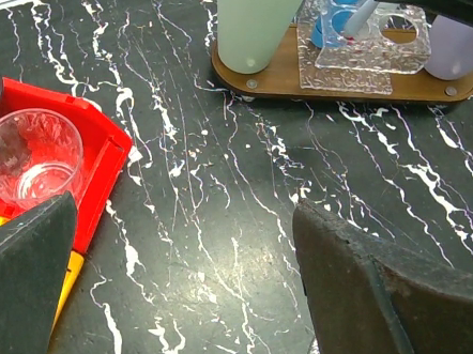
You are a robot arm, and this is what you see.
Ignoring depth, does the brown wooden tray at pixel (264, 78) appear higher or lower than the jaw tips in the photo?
higher

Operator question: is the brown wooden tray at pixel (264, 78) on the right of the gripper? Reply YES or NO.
YES

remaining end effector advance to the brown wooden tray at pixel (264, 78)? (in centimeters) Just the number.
27.8

